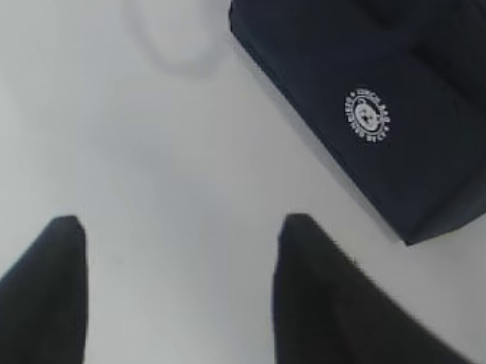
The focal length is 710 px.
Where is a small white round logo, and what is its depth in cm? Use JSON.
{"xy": [366, 112], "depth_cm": 43.0}
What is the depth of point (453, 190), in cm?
40.3
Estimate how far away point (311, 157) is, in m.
0.488
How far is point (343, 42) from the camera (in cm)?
41.9
